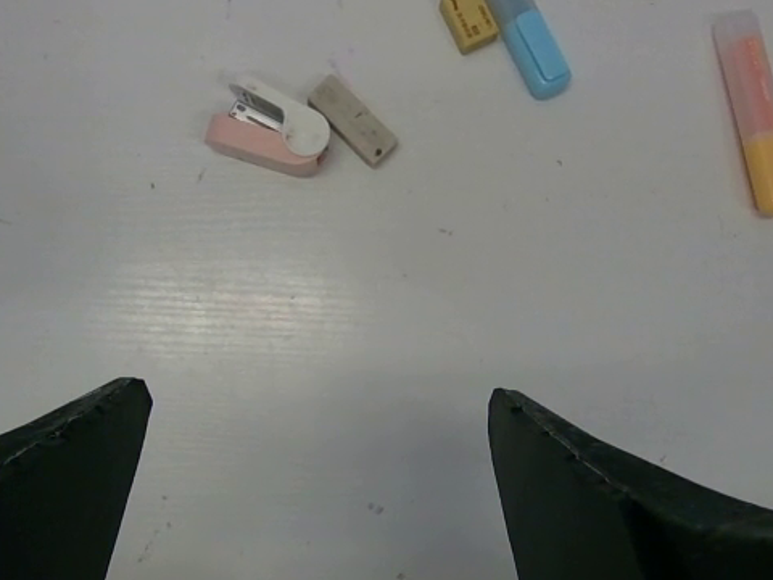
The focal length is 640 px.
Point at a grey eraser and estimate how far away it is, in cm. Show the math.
Location: (353, 120)
Endpoints: (318, 85), (386, 157)
Apparent span = √((386 − 318)² + (157 − 85)²) = 99 px
Real span ≈ 5.6 cm
Distance = focal length × real span / apparent span = 640 × 5.6 / 99 = 36.2 cm
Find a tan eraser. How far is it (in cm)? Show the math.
Location: (467, 18)
Endpoints: (447, 27), (488, 8)
Apparent span = √((488 − 447)² + (27 − 8)²) = 45 px
Real span ≈ 2.5 cm
Distance = focal length × real span / apparent span = 640 × 2.5 / 45 = 35.6 cm
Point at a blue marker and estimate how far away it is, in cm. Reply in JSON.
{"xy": [519, 16], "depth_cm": 35.1}
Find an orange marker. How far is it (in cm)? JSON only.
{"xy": [759, 115], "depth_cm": 35.0}
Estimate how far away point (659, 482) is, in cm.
8.9
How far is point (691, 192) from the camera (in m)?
0.362
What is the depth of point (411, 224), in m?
0.360
